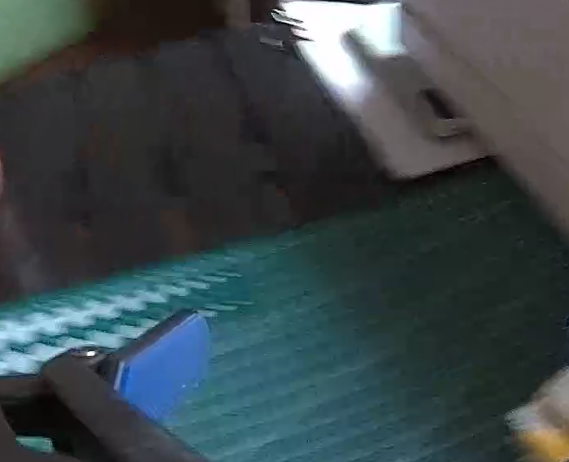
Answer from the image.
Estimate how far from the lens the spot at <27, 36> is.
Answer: 141.6 cm
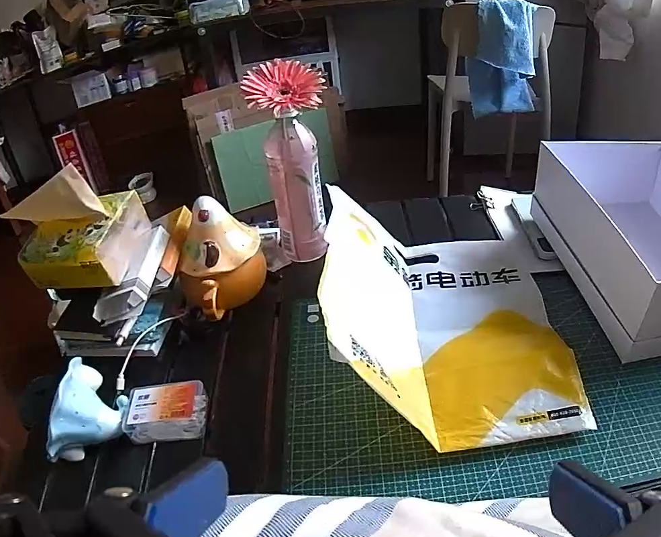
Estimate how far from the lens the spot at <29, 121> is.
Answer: 218.7 cm
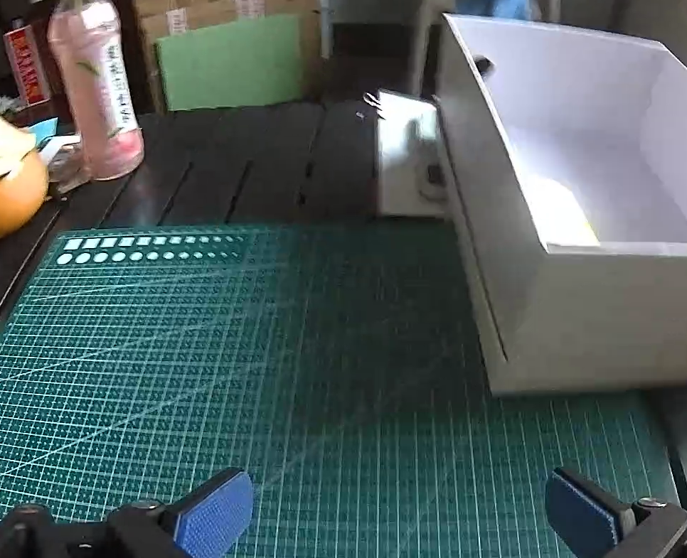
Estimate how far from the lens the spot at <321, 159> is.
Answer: 48.5 cm
